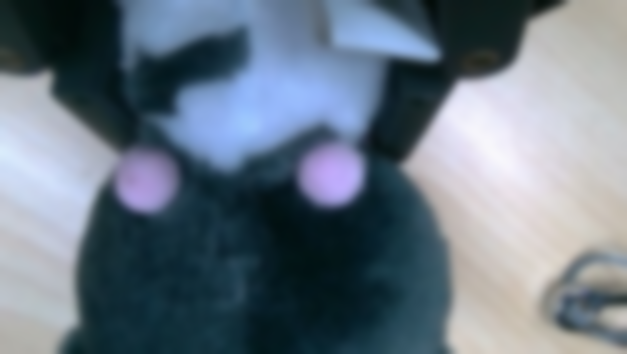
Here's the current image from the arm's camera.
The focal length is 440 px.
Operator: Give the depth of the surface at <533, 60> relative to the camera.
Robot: approximately 15.3 cm
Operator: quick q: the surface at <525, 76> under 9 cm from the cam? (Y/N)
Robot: N
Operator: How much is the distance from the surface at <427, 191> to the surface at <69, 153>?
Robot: approximately 12.1 cm
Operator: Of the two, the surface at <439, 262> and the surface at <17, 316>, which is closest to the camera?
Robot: the surface at <439, 262>
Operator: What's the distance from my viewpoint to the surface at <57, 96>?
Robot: approximately 7.4 cm
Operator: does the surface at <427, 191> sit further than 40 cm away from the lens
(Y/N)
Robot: N
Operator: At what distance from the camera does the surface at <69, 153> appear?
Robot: approximately 13.7 cm
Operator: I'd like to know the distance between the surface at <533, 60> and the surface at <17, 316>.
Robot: approximately 19.7 cm
